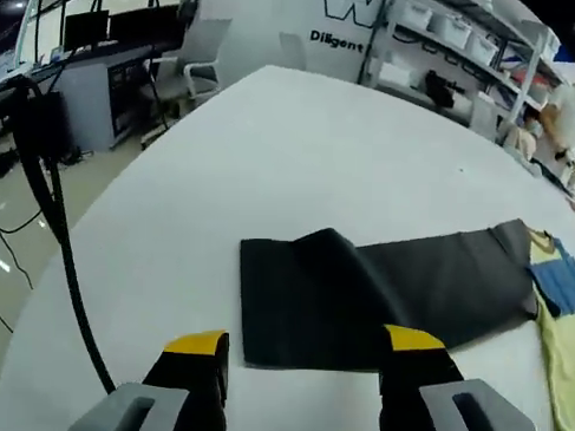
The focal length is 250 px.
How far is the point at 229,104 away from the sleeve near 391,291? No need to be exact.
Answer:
39 cm.
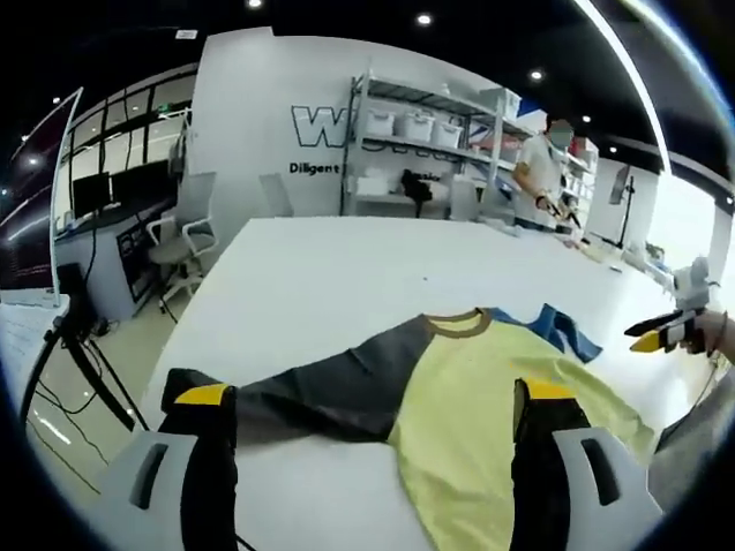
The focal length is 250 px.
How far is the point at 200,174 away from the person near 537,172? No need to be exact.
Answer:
245 cm.
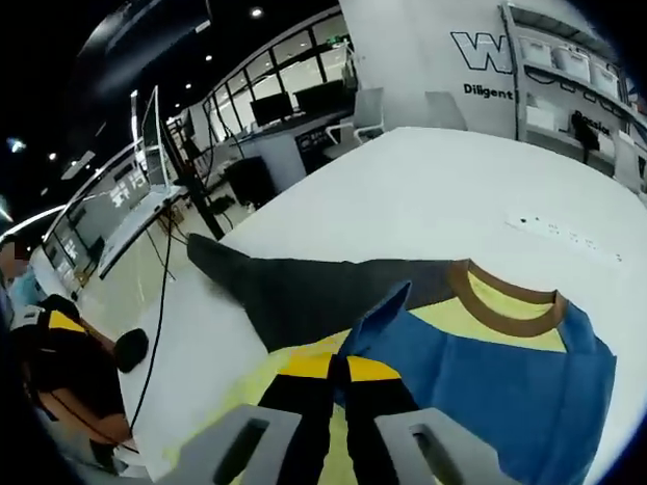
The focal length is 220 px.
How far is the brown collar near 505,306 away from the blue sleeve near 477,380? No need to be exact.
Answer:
8 cm.
